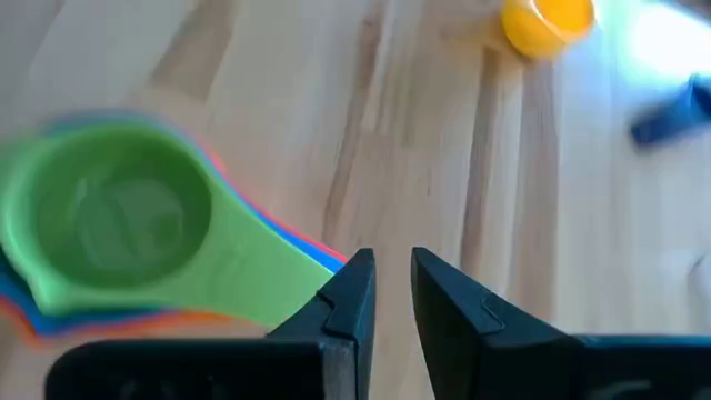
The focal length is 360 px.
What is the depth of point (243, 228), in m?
0.141
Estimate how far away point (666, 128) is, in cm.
34.3
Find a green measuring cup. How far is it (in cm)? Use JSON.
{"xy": [114, 189], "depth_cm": 15.3}
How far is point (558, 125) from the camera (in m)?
0.311
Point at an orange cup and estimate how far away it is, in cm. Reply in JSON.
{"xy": [547, 23], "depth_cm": 27.2}
